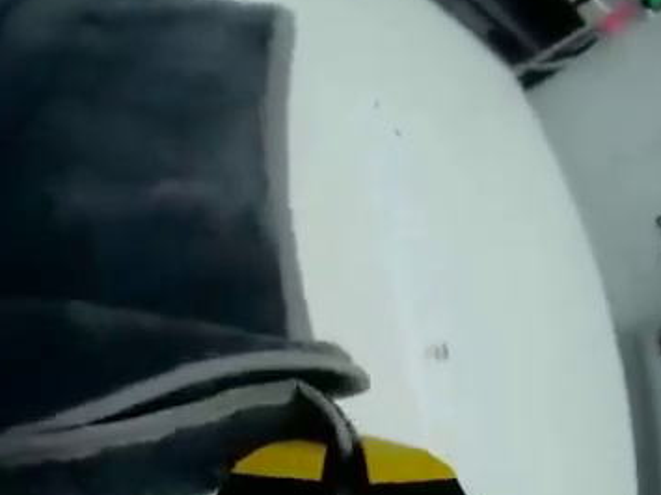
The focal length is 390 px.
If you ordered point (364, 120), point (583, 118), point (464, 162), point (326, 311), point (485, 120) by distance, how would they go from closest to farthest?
point (326, 311), point (364, 120), point (464, 162), point (485, 120), point (583, 118)

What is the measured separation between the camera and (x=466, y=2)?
6.035 feet

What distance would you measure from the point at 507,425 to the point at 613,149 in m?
2.415

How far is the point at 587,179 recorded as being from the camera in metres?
2.079

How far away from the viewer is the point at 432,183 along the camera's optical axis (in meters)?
0.349

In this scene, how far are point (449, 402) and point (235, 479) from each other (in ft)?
0.688

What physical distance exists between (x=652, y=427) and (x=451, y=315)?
2.255 m

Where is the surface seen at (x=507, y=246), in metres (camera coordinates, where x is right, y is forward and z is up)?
(0.191, 0.398, 0.002)

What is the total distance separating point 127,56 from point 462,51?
0.630m

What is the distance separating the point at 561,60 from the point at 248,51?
2.563 m

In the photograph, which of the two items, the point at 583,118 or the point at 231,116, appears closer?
the point at 231,116

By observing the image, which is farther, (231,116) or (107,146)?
(231,116)

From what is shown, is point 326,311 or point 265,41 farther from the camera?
point 265,41

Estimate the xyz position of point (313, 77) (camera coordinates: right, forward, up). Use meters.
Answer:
(-0.014, 0.305, 0.141)

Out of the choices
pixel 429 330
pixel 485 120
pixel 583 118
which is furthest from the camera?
pixel 583 118

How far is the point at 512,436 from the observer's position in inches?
10.99

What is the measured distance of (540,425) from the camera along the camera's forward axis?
314mm

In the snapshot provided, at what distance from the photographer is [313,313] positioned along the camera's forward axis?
0.212 m

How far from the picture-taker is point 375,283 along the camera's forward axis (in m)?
0.251

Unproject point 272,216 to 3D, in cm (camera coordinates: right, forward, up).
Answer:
(-3.2, 21.9, 1.7)

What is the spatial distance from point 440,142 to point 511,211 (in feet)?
0.440

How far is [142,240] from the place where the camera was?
6.49 inches

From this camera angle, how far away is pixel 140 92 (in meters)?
0.193
